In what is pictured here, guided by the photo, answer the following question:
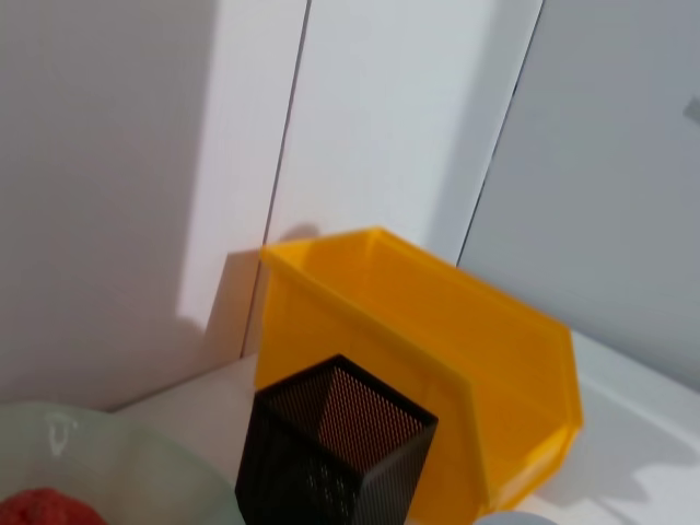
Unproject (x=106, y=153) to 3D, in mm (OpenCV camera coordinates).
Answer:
(-134, -64, 380)

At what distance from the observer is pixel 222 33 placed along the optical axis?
0.411 metres

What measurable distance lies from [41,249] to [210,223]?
0.128 metres

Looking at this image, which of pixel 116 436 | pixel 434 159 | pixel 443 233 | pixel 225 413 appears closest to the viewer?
pixel 116 436

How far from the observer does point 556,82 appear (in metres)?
0.802

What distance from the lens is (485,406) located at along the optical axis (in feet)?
1.718

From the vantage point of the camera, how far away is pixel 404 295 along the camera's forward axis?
0.567 meters

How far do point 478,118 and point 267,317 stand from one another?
0.414m

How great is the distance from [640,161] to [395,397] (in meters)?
0.533

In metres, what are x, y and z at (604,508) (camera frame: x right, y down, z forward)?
(0.200, 0.186, 0.515)

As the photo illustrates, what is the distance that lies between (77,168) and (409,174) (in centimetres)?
40.3

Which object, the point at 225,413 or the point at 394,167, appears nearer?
the point at 225,413

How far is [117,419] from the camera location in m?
0.377

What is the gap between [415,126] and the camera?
0.671 m

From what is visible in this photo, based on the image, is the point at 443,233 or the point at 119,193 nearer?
the point at 119,193

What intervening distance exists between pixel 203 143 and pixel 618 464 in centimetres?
43.5

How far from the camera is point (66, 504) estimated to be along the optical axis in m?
0.305

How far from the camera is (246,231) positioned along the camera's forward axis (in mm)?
511

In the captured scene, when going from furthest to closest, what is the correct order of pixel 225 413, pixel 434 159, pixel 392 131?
pixel 434 159 → pixel 392 131 → pixel 225 413

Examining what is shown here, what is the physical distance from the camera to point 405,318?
56.8 centimetres

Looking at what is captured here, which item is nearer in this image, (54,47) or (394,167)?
(54,47)

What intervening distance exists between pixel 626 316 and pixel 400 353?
1.602 ft

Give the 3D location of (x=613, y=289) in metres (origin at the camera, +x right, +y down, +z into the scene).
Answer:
(0.323, 0.028, 0.804)
